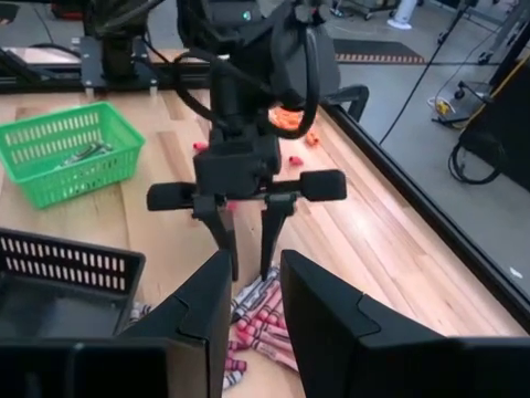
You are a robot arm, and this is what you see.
For the fingers to line up with the green tray at (36, 142), the hand should shift 255mm left.
Aligning the TCP with the black basket at (24, 285) requires a shift to the left.
Along the tool axis, the black basket at (24, 285) sits beyond the tool tip by 192mm.
Ignoring sideways offset, the green tray at (36, 142) is ahead of the fingertips along the tool axis by 359mm.
